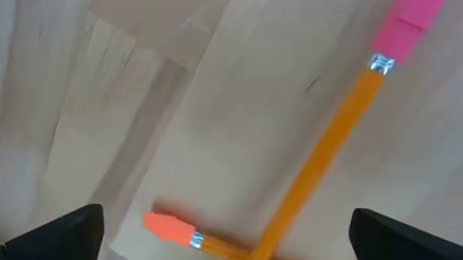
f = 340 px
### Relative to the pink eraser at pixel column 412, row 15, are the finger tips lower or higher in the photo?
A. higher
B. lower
B.

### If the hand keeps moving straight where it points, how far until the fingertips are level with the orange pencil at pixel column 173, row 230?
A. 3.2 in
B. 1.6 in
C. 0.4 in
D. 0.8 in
B.

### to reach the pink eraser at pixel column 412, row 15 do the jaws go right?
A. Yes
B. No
A.

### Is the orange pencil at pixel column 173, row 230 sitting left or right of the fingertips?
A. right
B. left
B.

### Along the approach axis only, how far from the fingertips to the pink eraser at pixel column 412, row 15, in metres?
0.008 m

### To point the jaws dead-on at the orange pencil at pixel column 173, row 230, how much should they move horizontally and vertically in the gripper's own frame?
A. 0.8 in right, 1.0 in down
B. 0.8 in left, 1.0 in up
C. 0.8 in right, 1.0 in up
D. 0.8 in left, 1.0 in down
D.

